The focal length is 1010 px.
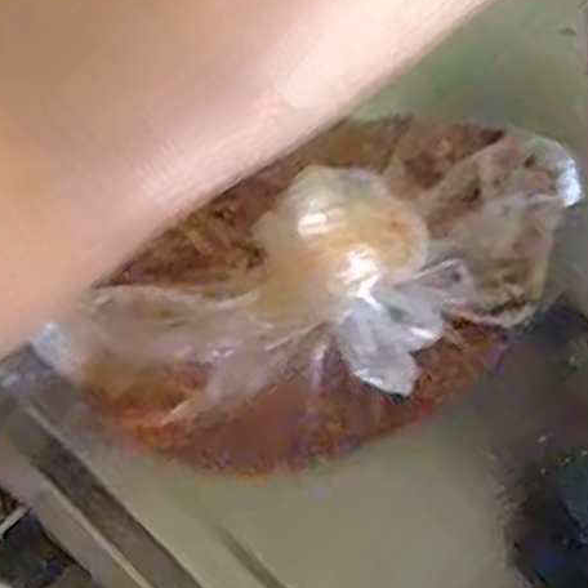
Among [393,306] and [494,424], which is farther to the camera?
[494,424]

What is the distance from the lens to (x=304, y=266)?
33.9 cm

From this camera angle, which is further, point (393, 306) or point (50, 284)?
point (393, 306)

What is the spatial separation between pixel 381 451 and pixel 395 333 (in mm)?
79

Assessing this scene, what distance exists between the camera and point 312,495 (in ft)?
1.385

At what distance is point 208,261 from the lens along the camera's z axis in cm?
39.1

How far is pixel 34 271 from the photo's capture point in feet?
0.897

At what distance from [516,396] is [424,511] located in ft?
0.192

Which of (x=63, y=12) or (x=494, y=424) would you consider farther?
(x=494, y=424)

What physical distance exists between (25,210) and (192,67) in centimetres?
5.7

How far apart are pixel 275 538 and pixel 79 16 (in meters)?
0.236

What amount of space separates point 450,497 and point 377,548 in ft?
0.120

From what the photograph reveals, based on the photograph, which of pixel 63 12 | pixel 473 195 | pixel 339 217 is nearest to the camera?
pixel 63 12

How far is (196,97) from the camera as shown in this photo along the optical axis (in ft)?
0.888

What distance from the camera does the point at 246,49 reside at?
10.54 inches

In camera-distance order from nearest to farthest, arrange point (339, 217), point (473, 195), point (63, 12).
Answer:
point (63, 12) < point (339, 217) < point (473, 195)

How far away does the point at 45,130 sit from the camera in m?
0.269

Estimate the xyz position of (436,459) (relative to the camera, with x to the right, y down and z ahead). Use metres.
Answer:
(0.058, 0.068, 0.415)

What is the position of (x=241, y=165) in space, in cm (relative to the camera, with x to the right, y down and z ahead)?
(-1.5, -3.5, 28.9)

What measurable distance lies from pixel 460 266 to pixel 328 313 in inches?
2.53

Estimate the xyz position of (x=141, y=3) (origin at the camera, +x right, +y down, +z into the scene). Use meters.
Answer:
(-0.039, -0.072, 0.264)

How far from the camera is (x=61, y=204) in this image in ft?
0.893

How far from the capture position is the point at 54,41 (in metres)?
0.264
